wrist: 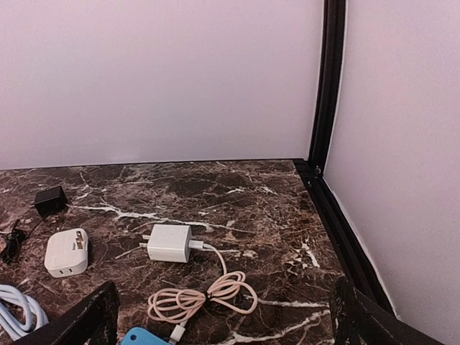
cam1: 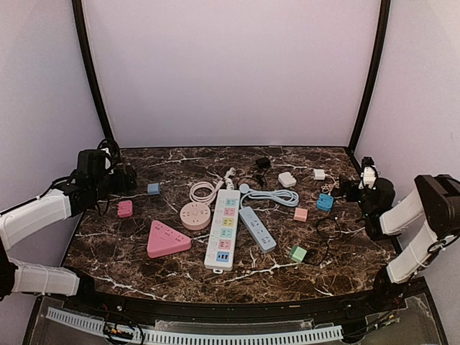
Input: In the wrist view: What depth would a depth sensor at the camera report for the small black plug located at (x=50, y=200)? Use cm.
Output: Around 31.9 centimetres
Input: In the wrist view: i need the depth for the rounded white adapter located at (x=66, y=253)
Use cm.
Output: Around 24.2 centimetres
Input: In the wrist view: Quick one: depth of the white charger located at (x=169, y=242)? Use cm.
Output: Around 25.3 centimetres
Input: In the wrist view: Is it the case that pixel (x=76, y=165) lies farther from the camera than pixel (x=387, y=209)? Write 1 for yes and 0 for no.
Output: 1
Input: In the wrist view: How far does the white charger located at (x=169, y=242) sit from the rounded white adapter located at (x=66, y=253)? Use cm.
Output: Around 13.1 centimetres
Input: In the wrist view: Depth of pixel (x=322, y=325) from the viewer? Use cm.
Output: Around 18.9 centimetres
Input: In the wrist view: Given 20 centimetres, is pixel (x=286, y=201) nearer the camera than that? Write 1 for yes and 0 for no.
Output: 0
